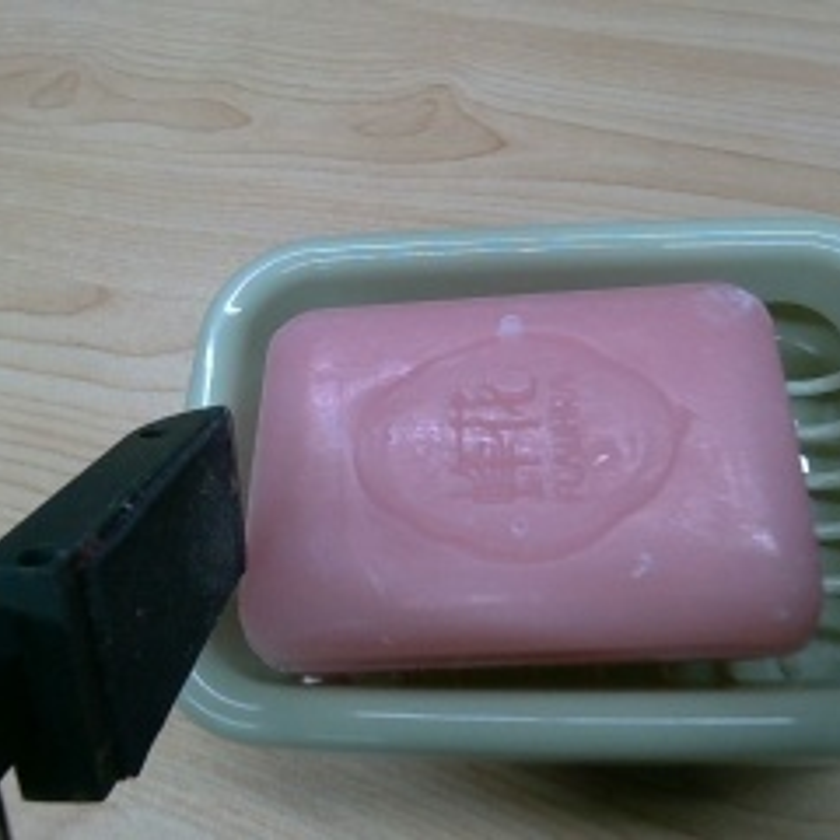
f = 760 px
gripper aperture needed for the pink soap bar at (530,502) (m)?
About 0.052 meters, judging by the image.
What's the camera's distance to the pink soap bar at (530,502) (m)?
Maybe 0.102 meters.
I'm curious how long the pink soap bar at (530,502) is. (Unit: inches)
3.0 inches.
